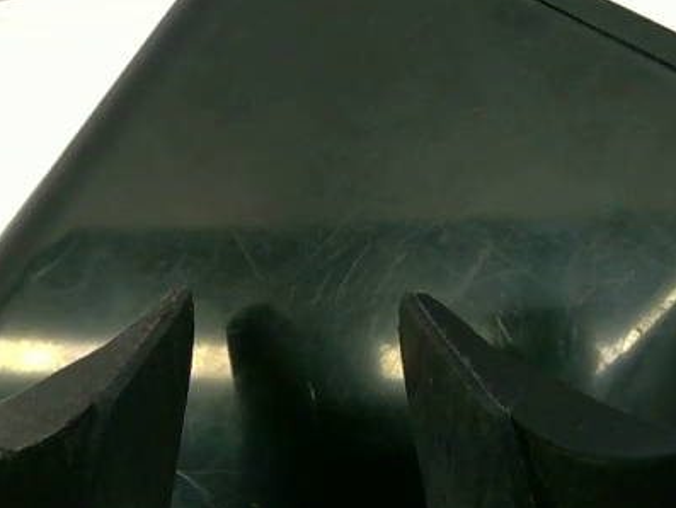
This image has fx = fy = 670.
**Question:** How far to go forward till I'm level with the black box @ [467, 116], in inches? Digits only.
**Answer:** 1.7

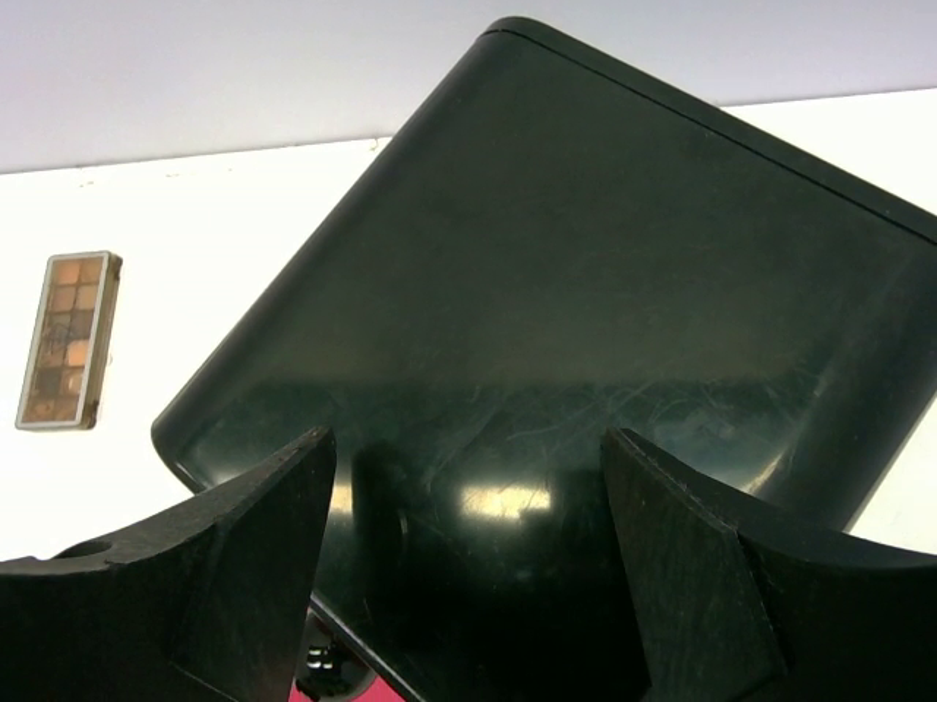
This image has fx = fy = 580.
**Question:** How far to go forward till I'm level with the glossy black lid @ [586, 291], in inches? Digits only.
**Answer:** 1.7

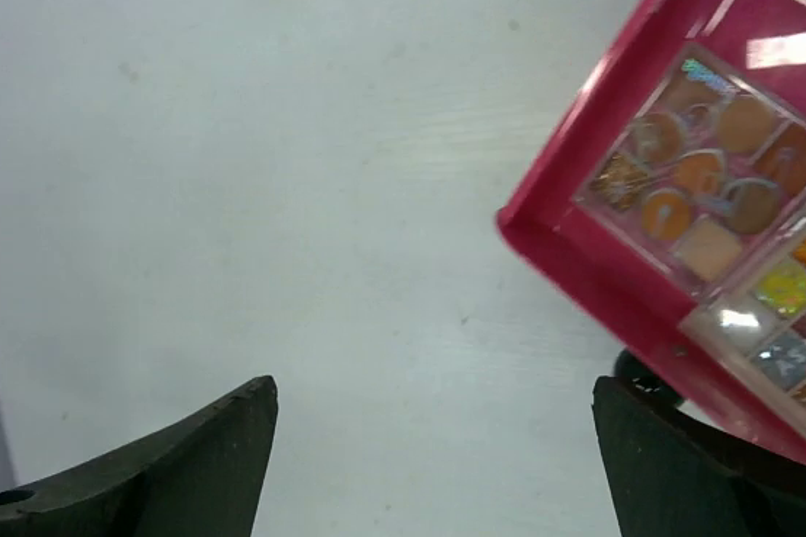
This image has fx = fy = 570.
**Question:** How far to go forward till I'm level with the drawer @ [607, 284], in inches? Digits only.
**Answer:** 3.1

